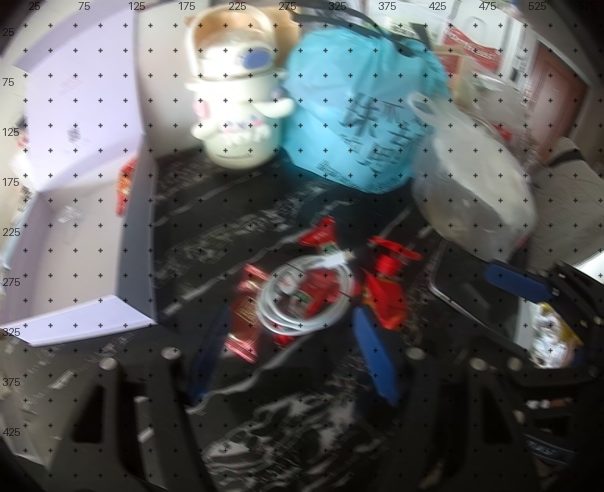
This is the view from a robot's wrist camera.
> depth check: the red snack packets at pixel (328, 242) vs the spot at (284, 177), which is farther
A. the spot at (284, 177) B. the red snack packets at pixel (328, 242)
A. the spot at (284, 177)
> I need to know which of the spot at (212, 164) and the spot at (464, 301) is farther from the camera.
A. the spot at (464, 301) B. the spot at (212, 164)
B. the spot at (212, 164)
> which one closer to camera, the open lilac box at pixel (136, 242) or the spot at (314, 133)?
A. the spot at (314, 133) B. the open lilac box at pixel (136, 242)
B. the open lilac box at pixel (136, 242)
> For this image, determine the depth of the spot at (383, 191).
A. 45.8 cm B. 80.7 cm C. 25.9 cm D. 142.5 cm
C. 25.9 cm
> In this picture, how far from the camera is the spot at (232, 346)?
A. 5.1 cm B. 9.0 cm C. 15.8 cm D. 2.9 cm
C. 15.8 cm
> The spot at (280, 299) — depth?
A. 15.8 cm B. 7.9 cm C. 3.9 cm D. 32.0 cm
A. 15.8 cm
